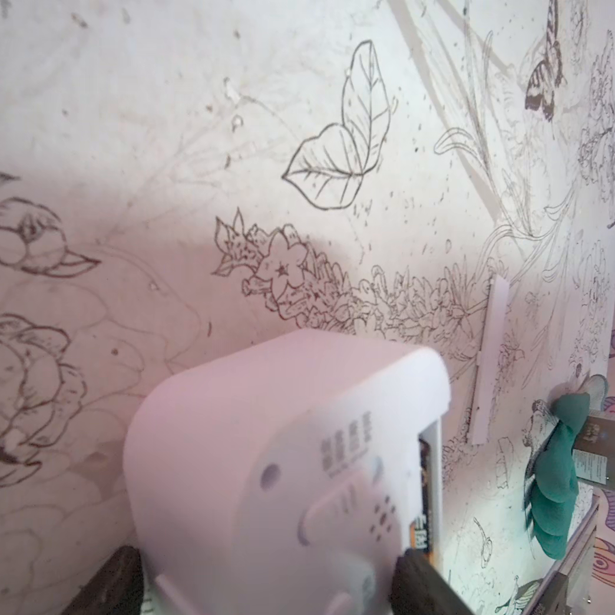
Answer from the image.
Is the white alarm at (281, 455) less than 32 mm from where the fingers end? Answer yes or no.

No

